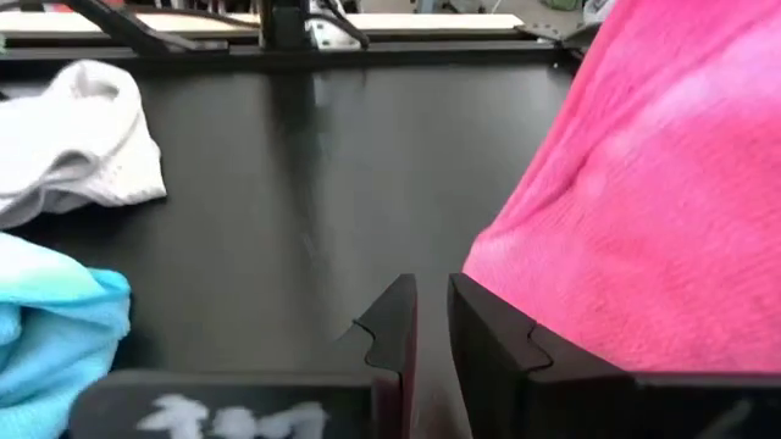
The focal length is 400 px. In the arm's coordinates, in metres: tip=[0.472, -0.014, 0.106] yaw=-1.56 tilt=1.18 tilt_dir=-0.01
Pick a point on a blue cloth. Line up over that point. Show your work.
Blue cloth: at (64, 299)
Going straight down, the gripper lands at: (400, 438)
Gap right in the image ≈ -0.151 m
Gap up in the image ≈ 0.033 m
Image right, in the arm's axes = (cos(yaw), sin(yaw)) = (cos(-1.56), sin(-1.56)) = (0.011, -1.000)
Image up, in the arm's axes = (-sin(yaw), cos(yaw)) = (1.000, 0.011)
Move = gap right × image right + gap up × image up = -0.151 × (0.011, -1.000) + 0.033 × (1.000, 0.011) = (0.031, 0.151) m
Target = tip + move = (0.472, -0.014) + (0.031, 0.151) = (0.503, 0.137) m
Length of the move = √(0.031² + 0.151²) = 0.154 m
Already lined up (within 0.02 m)? 0.154 ≥ 0.02, so no
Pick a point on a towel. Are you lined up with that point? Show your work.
Towel: at (79, 151)
Going straight down, the gripper lands at: (400, 438)
Gap right in the image ≈ -0.199 m
Gap up in the image ≈ 0.134 m
Image right, in the arm's axes = (cos(yaw), sin(yaw)) = (cos(-1.56), sin(-1.56)) = (0.011, -1.000)
Image up, in the arm's axes = (-sin(yaw), cos(yaw)) = (1.000, 0.011)
Move = gap right × image right + gap up × image up = -0.199 × (0.011, -1.000) + 0.134 × (1.000, 0.011) = (0.132, 0.200) m
Target = tip + move = (0.472, -0.014) + (0.132, 0.200) = (0.604, 0.186) m
Length of the move = √(0.132² + 0.200²) = 0.240 m
Lined up (within 0.02 m)? 0.240 ≥ 0.02, so no
